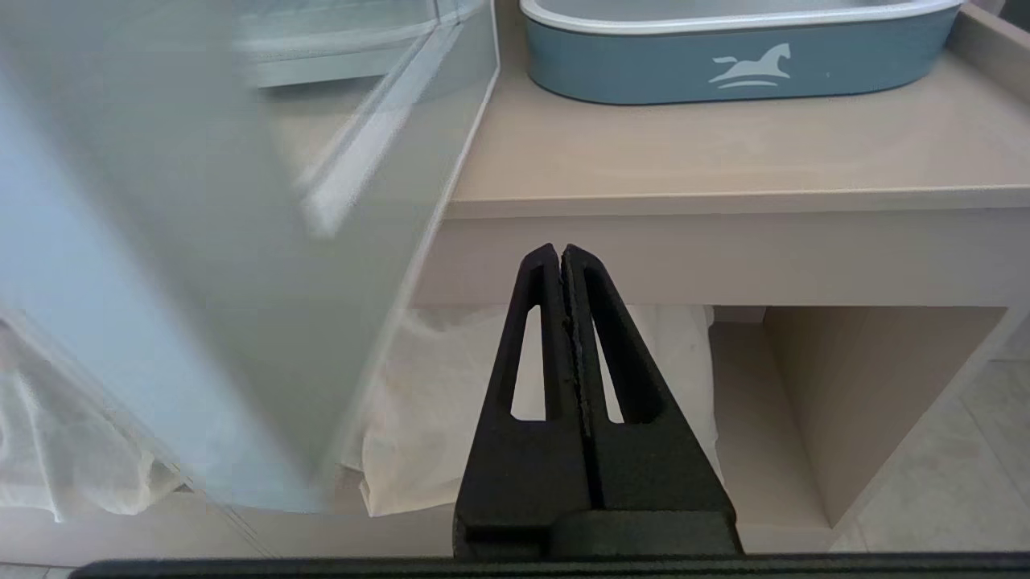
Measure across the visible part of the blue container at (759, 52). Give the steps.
Real size ≈ 30.4 cm
Opposite edges: (529, 52), (940, 52)
Apparent size = 940 - 529 = 411 px
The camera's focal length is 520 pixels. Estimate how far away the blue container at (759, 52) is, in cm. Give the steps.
Distance = focal length × real size / apparent size = 520 × 30.4 / 411 = 38.5 cm
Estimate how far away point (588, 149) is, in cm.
36.2
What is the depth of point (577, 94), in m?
0.413
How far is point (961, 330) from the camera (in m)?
0.420
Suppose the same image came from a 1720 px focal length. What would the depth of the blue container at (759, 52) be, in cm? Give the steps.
Distance = focal length × real size / apparent size = 1720 × 30.4 / 411 = 127.2 cm
